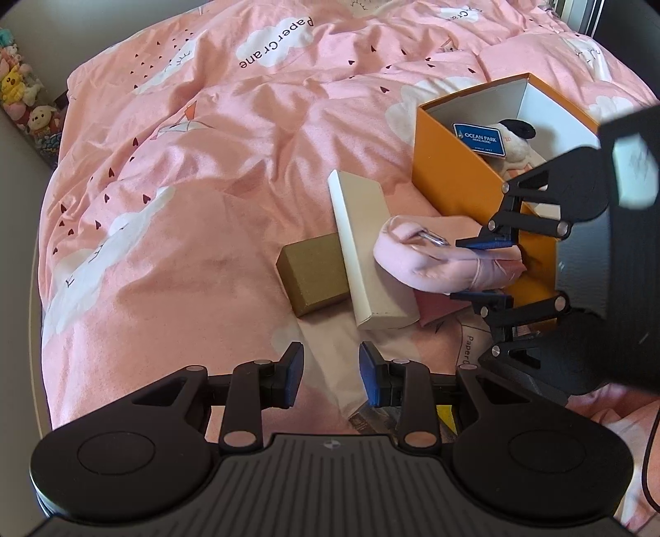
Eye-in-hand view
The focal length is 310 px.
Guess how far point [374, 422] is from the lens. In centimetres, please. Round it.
23
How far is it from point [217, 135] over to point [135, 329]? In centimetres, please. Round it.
27
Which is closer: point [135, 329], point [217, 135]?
point [135, 329]
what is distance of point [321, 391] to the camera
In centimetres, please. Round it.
23
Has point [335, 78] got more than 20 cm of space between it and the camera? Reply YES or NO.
YES
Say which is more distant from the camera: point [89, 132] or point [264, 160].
point [89, 132]
